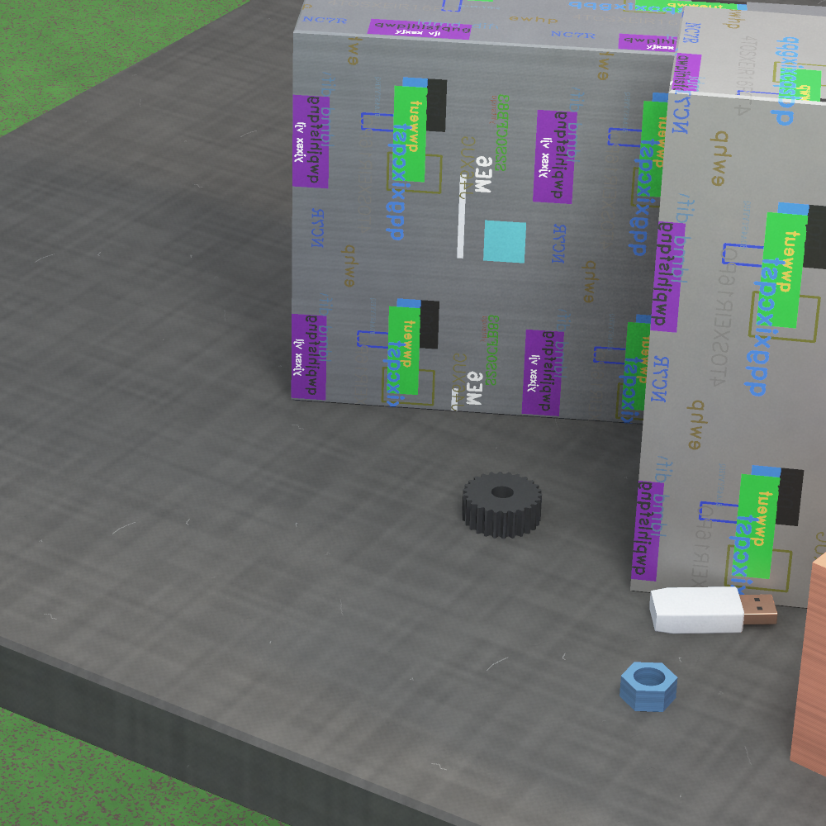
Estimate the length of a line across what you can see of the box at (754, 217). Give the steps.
True size ~ 19.6 cm
Edges: (726, 585), (770, 12)
Size in the image = sqrt((770 - 726)**2 + (585 - 12)**2) = 575 px
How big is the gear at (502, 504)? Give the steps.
True size ~ 2.8 cm
Edges: (463, 503), (540, 506)
Size in the image = sqrt((540 - 463)**2 + (506 - 503)**2) = 77 px
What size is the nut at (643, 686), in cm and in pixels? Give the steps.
True size ~ 1.8 cm
Edges: (620, 686), (676, 687)
Size in the image = sqrt((676 - 620)**2 + (687 - 686)**2) = 56 px
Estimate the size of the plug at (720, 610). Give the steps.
True size ~ 4.3 cm
Edges: (650, 610), (776, 610)
Size in the image = 776 - 650 = 126 px
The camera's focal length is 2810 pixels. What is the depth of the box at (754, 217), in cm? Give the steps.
Depth = focal length * true size / size in the image = 2810 * 19.6 / 575 = 95.8 cm
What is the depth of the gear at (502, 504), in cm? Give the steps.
Depth = focal length * true size / size in the image = 2810 * 2.8 / 77 = 102.2 cm
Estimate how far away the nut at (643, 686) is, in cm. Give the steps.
Depth = focal length * true size / size in the image = 2810 * 1.8 / 56 = 90.3 cm
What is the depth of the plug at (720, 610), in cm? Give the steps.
Depth = focal length * true size / size in the image = 2810 * 4.3 / 126 = 95.9 cm
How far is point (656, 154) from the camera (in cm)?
102.2
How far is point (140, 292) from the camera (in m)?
1.163
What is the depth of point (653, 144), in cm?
102.0
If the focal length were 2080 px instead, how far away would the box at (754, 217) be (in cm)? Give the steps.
Depth = focal length * true size / size in the image = 2080 * 19.6 / 575 = 70.9 cm
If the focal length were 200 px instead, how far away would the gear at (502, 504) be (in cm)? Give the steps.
Depth = focal length * true size / size in the image = 200 * 2.8 / 77 = 7.3 cm
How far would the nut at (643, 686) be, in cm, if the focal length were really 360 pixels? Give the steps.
Depth = focal length * true size / size in the image = 360 * 1.8 / 56 = 11.6 cm
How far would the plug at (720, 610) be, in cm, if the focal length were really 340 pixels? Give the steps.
Depth = focal length * true size / size in the image = 340 * 4.3 / 126 = 11.6 cm
